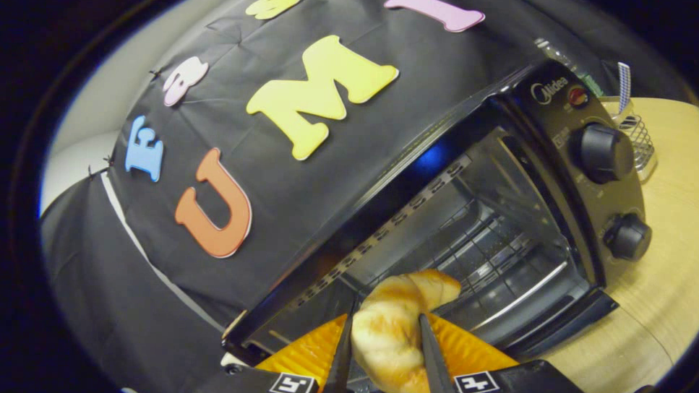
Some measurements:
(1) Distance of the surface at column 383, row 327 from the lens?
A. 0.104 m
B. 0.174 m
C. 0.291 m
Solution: A. 0.104 m
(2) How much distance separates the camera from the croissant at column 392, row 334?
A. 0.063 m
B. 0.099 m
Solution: B. 0.099 m
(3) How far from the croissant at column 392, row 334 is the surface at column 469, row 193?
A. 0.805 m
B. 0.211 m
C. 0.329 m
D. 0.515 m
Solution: C. 0.329 m
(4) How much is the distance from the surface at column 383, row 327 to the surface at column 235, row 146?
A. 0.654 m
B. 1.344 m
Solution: A. 0.654 m
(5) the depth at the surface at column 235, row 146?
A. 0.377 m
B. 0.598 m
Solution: B. 0.598 m
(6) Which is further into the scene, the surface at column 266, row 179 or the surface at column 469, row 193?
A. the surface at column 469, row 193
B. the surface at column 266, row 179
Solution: B. the surface at column 266, row 179
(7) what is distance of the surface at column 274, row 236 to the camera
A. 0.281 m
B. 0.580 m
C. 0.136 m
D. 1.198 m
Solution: B. 0.580 m
